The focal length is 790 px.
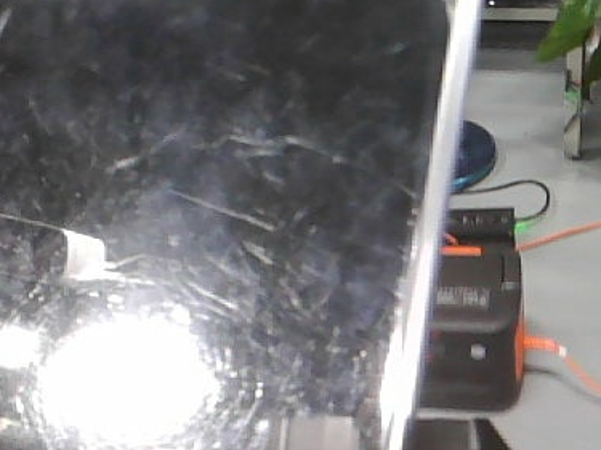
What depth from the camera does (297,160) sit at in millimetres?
188

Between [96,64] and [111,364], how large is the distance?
8.2 cm

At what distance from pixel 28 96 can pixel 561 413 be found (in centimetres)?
128.9

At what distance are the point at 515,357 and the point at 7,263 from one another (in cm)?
132.1

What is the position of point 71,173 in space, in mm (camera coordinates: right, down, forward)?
(-60, -13, 219)

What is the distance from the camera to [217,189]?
19.8 cm

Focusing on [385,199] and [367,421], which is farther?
[385,199]

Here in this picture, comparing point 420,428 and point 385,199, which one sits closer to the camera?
point 420,428

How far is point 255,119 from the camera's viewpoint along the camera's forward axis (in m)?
0.199

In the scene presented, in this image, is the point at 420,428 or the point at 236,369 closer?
the point at 420,428

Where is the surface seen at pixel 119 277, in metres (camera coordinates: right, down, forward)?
(-0.045, 0.013, 0.204)

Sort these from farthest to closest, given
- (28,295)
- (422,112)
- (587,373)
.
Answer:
(587,373) > (28,295) > (422,112)

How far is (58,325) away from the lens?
0.684ft

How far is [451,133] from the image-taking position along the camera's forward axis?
13.3 centimetres

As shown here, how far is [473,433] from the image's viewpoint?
110 millimetres

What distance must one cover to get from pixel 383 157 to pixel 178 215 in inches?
2.20

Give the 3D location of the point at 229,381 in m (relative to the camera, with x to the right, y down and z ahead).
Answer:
(-0.016, 0.035, 0.177)

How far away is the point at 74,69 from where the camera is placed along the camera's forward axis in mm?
226

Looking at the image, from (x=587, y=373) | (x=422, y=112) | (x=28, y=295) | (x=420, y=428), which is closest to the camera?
(x=420, y=428)

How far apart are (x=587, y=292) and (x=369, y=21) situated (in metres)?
1.366

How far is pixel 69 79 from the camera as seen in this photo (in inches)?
8.89

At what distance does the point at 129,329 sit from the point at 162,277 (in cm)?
1.5

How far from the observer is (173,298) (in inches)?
7.58
